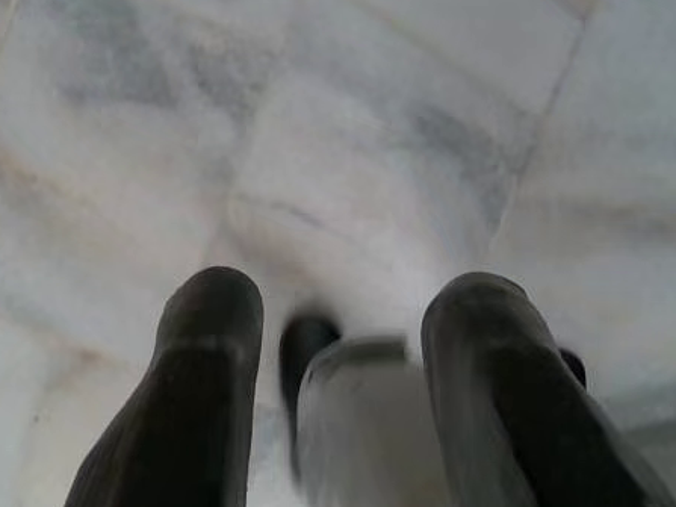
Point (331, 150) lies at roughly 26 inches from the camera.
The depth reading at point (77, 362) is 25 inches.
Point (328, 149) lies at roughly 26 inches from the camera.
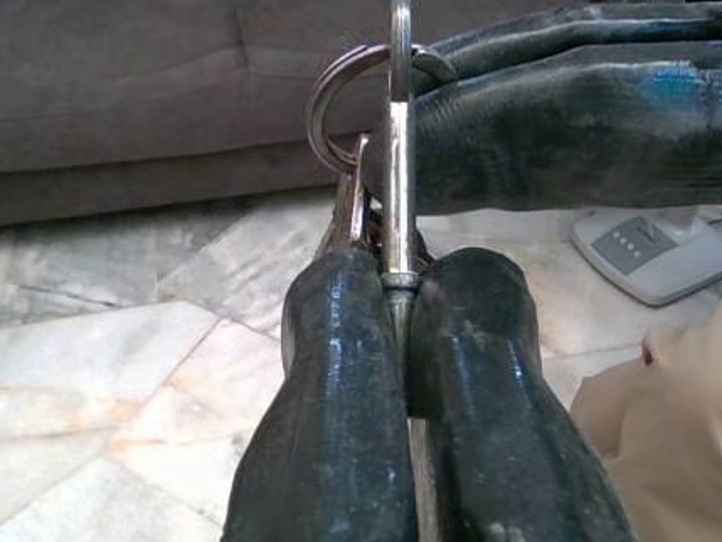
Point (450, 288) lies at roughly 3 inches from the camera.
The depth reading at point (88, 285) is 50 inches.
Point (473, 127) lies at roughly 5 inches from the camera.
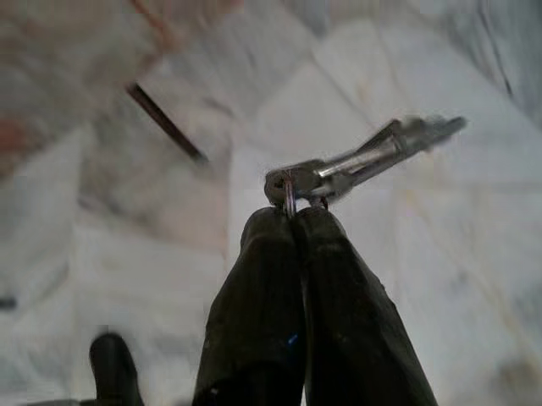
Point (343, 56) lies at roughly 29 inches from the camera.
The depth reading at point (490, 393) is 25 inches.
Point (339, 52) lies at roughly 29 inches from the camera.
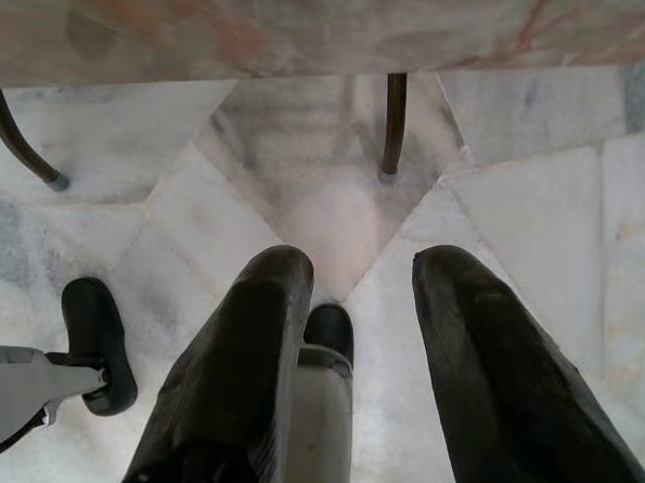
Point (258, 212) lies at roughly 25 inches from the camera.
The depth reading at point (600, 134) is 25 inches.
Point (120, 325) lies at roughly 26 inches from the camera.
